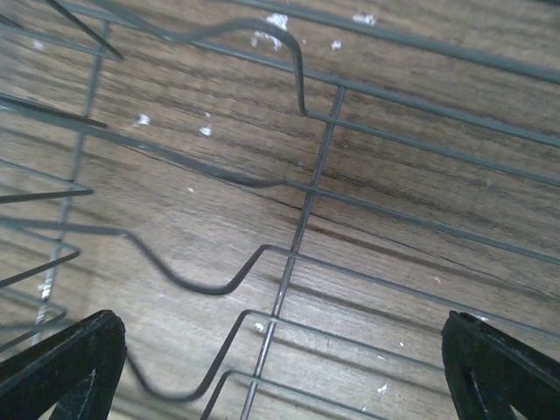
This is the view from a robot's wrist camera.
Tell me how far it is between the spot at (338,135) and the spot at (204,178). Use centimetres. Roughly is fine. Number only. 7
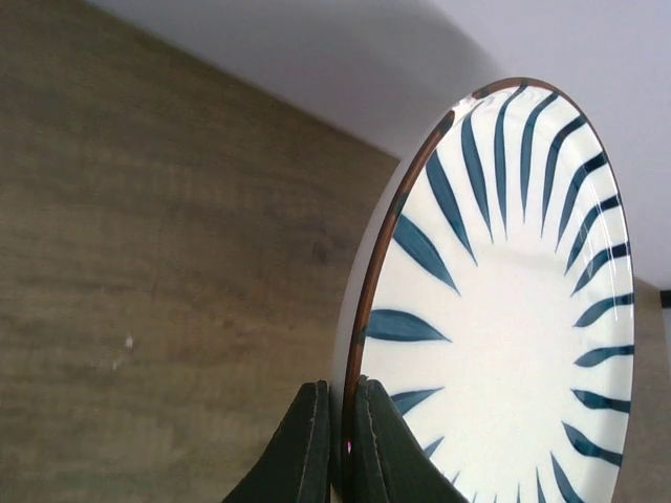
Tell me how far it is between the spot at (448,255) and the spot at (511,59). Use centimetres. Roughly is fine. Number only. 16
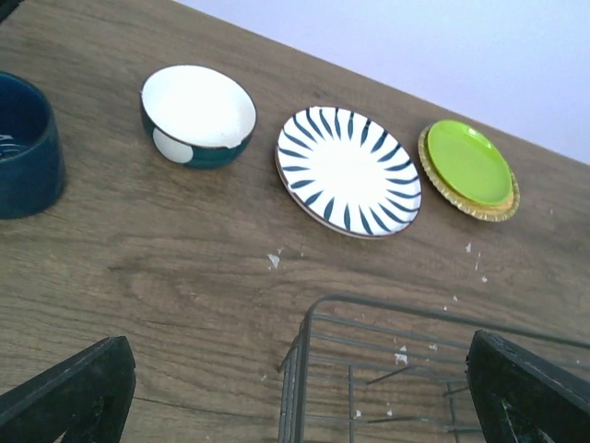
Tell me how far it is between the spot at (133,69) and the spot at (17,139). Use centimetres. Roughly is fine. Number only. 17
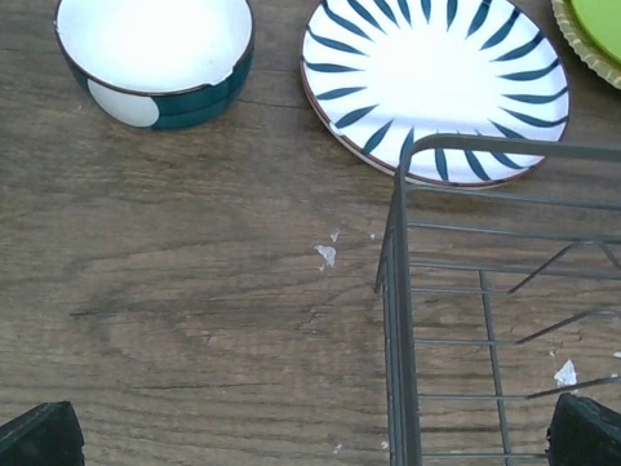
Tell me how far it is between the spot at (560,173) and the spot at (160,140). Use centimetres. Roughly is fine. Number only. 28
